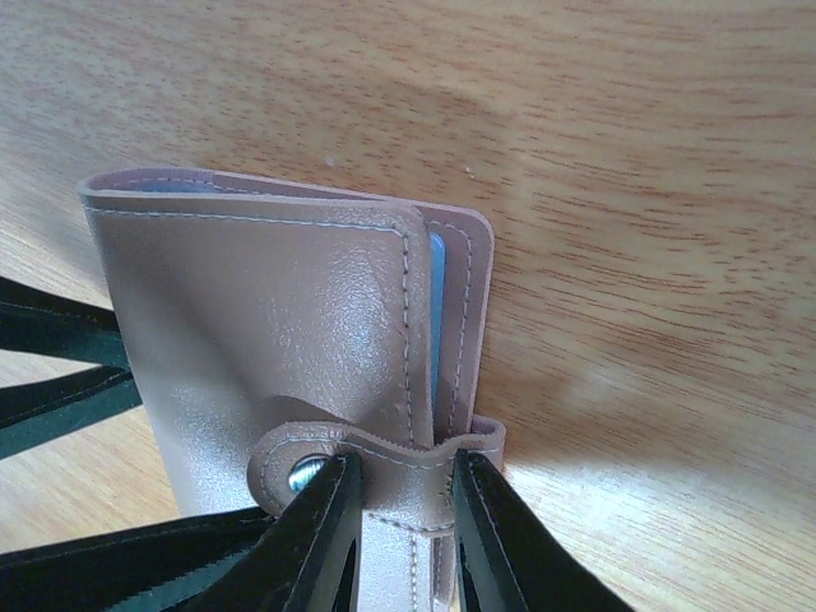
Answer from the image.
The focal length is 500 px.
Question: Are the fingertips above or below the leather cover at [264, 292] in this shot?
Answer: below

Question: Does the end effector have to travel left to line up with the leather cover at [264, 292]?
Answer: yes

